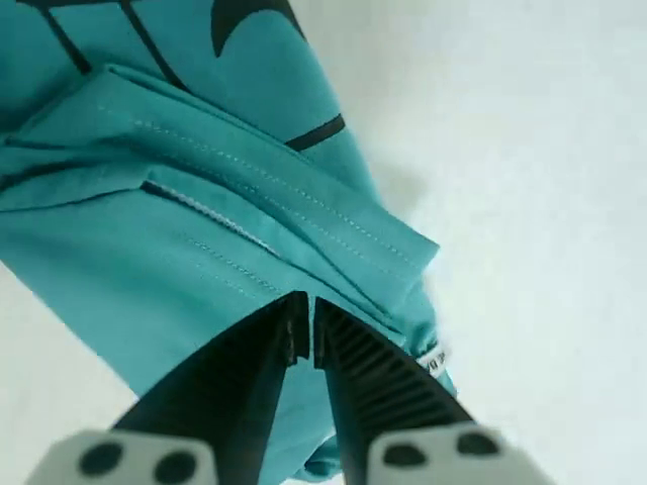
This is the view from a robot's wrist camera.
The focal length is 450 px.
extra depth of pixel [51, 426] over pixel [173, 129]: 0.036 metres
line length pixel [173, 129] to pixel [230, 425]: 0.095 metres
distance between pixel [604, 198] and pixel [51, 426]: 0.239 metres
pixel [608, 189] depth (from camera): 0.187 metres
